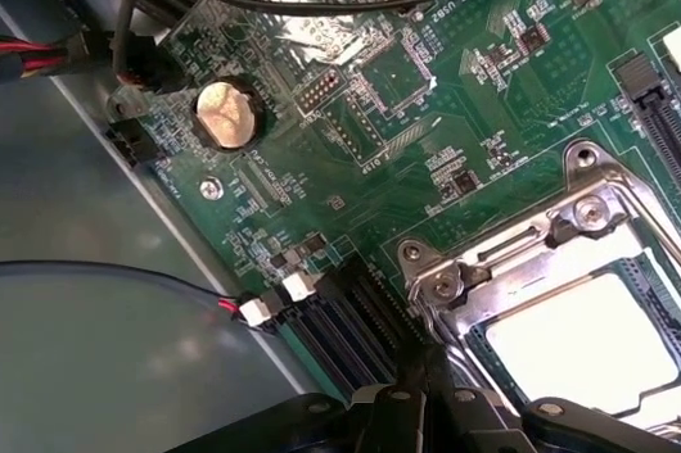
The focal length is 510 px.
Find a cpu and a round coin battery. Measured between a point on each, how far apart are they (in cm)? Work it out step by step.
Cpu: at (582, 340), depth ~ 14.3 cm
Round coin battery: at (228, 113), depth ~ 15.1 cm
Difference in the image plane ~ 12.2 cm
Depth difference = 15.1 - 14.3 = 0.8 cm
Straight-line distance = sqrt(difference in the image plane**2 + depth difference**2) = sqrt(12.2**2 + 0.8**2) = 12.2 cm
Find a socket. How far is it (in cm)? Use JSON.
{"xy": [587, 211], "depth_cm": 13.1}
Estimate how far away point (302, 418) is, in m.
0.10
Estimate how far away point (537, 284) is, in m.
0.14
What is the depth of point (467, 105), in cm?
13.5
